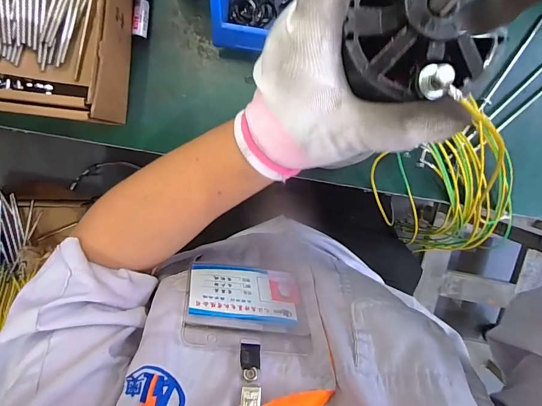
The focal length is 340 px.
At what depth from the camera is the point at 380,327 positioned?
0.24m

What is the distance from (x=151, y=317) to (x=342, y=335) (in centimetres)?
14.0

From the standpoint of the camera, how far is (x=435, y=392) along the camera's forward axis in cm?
20.7

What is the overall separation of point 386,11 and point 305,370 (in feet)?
0.76

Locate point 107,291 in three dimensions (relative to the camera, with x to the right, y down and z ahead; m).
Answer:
(-0.120, 0.065, 0.250)

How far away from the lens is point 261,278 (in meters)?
0.30

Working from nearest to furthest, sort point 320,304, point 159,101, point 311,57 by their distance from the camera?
point 311,57
point 320,304
point 159,101

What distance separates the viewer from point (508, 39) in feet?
1.20

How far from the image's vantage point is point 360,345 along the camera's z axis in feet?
0.79

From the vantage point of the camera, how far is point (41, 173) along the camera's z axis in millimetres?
1099

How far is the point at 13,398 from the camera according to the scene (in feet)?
0.68

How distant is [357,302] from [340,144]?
138 millimetres

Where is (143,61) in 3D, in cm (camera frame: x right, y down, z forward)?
(-14.2, -15.8, 37.9)

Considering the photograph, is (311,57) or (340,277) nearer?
(311,57)

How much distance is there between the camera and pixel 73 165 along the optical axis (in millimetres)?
1139

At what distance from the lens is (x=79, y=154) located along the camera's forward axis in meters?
1.14

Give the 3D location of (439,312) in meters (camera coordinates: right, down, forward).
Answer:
(0.544, 0.353, 1.109)

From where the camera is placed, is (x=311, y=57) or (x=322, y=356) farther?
(x=322, y=356)

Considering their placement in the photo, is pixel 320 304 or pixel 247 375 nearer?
pixel 247 375

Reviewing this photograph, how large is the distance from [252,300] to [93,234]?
136mm

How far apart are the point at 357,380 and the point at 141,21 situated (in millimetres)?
393

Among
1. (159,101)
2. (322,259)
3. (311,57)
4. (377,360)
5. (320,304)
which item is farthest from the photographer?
(159,101)

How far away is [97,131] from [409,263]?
0.46 metres
